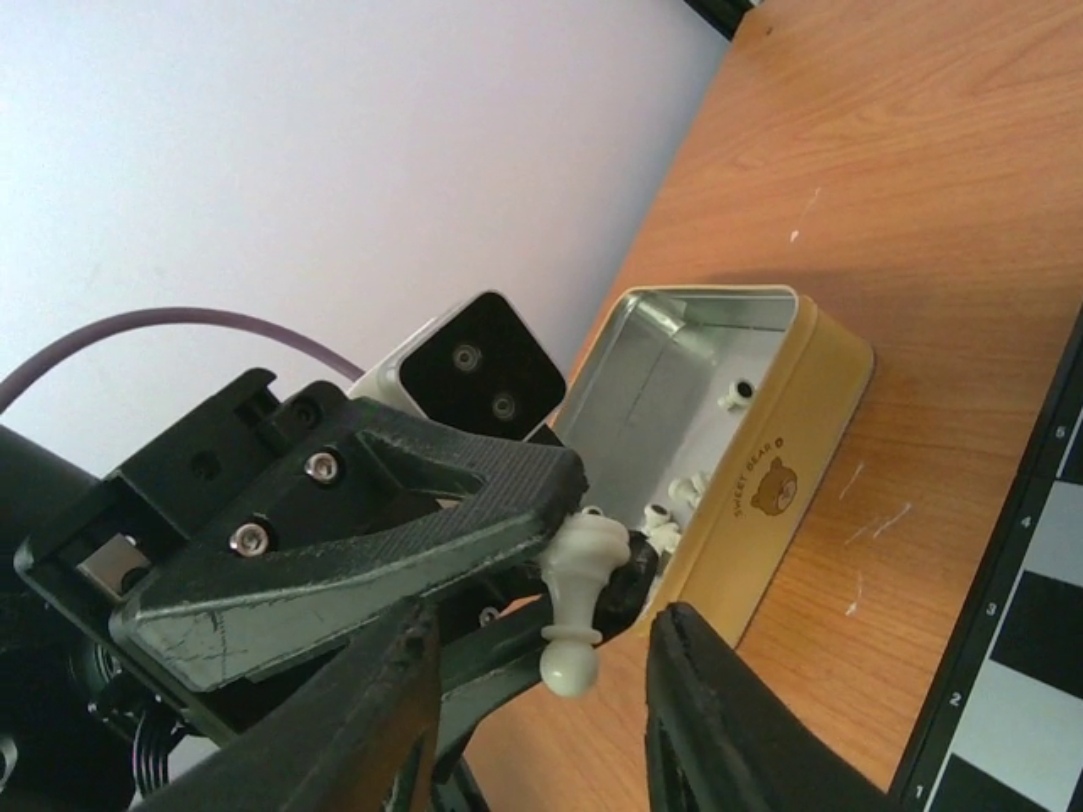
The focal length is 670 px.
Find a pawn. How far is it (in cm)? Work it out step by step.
Position in the image: (588, 548)
Opposite edges: (548, 687), (595, 516)
Size in the image = √((595 − 548)² + (687 − 516)²) = 177 px
True size ≈ 2.5 cm
Distance = focal length × true size / size in the image = 670 × 2.5 / 177 = 9.5 cm
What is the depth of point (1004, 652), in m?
0.208
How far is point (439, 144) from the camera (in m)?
0.612
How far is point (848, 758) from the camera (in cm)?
24.9
